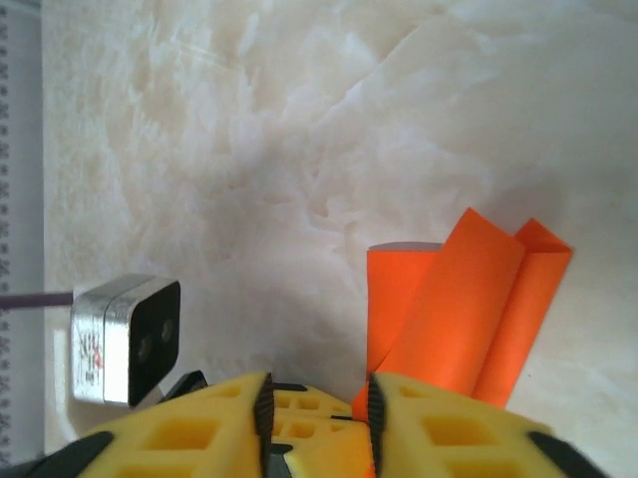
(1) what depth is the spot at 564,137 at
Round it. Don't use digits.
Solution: twelve centimetres
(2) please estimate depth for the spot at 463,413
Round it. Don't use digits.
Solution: seven centimetres
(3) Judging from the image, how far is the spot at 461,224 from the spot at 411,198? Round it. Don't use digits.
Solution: three centimetres
